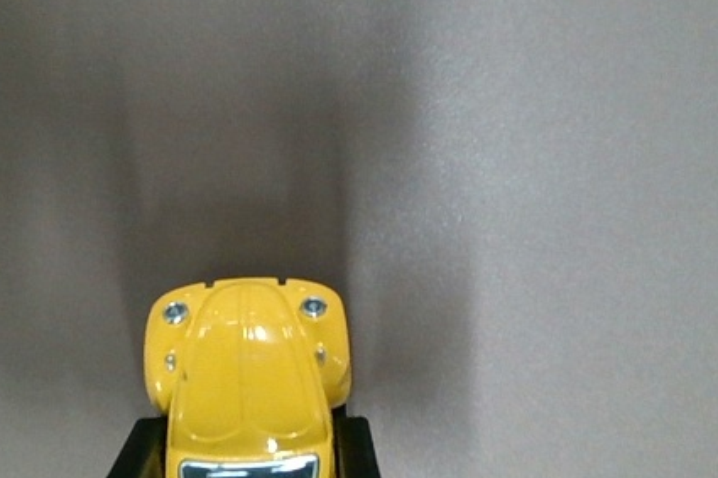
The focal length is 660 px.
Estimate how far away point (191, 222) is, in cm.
16.0
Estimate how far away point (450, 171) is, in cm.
15.8
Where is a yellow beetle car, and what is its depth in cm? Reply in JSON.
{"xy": [249, 369], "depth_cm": 13.6}
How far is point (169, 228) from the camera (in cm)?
16.1
